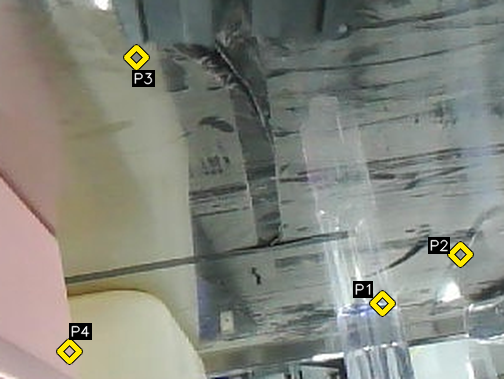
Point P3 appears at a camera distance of 31.0 centimeters.
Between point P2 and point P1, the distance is 13.0 centimeters.
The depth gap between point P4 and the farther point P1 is 31.0 centimeters.
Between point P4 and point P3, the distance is 19.9 centimeters.
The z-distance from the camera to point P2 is 64.2 centimeters.
